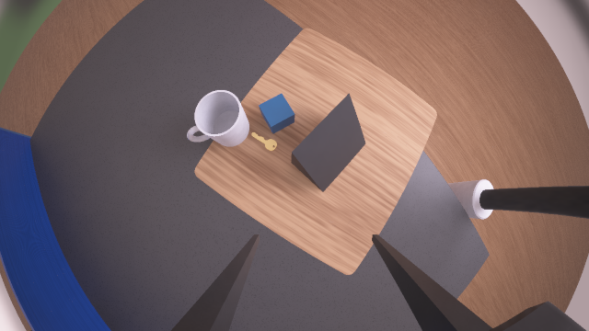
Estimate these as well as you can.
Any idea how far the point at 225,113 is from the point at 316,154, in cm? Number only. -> 19
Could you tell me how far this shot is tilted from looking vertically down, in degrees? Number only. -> 7
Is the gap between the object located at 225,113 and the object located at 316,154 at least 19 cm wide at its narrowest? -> No.
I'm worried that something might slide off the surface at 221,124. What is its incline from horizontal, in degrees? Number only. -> 0
